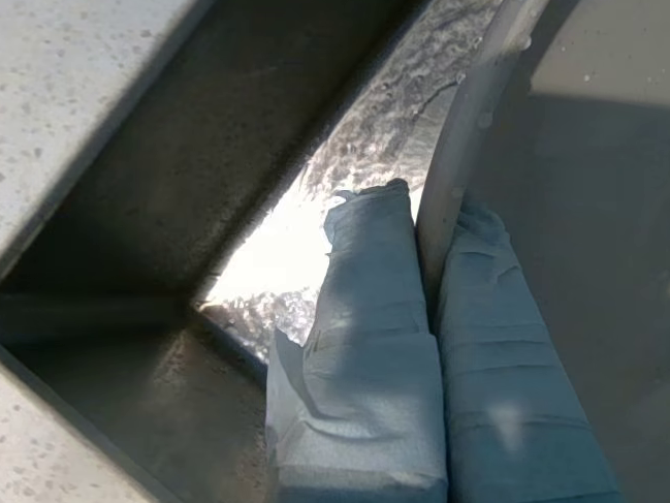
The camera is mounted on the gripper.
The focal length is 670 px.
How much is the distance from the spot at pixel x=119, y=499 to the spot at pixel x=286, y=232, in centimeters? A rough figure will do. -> ~25 centimeters
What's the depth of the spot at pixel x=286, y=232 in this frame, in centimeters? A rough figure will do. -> ~48 centimeters
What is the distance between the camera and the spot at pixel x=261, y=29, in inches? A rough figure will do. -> ~13 inches
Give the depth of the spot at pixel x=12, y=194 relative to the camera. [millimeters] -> ~272 millimeters
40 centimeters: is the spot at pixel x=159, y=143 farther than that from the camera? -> no
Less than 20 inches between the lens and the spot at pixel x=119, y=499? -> yes
